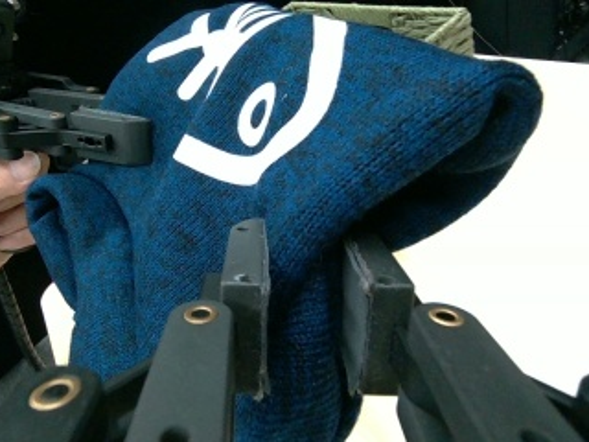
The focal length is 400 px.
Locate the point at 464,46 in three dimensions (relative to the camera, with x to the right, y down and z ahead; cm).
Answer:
(14.6, -15.0, 35.8)

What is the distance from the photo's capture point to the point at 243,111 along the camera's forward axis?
122mm

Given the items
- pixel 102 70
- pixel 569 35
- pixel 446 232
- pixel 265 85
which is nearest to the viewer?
pixel 265 85

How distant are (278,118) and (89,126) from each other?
12.8 cm

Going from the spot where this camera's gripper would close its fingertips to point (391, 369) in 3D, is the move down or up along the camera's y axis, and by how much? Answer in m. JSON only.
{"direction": "down", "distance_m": 0.021}

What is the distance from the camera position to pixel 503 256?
0.319 meters

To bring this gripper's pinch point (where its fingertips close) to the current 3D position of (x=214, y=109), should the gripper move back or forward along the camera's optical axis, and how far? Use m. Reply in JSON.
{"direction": "forward", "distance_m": 0.019}

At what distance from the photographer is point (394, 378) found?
0.252 feet

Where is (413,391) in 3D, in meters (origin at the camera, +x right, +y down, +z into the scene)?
(0.020, 0.029, 0.070)

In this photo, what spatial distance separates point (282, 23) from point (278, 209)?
0.219 ft

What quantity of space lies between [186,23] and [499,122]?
0.548 feet

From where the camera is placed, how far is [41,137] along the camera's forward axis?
0.611ft

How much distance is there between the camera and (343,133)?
0.088 meters

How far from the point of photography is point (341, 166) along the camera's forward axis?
0.083 metres

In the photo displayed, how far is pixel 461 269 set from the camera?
1.066ft

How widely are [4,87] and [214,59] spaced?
0.443ft

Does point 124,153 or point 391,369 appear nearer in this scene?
point 391,369

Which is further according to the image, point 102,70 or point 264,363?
point 102,70

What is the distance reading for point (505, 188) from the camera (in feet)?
1.181

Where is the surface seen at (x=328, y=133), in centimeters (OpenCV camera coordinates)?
(0.7, -2.0, 9.2)

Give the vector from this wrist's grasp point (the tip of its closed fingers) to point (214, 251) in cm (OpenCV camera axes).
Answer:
(-2.2, 0.2, 0.0)

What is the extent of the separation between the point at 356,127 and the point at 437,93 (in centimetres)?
1.7

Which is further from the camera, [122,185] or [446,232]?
[446,232]

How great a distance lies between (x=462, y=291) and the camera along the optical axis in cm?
31.2

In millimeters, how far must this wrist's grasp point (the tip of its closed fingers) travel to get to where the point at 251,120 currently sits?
39

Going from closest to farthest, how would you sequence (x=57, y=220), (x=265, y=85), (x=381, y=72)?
(x=381, y=72), (x=265, y=85), (x=57, y=220)
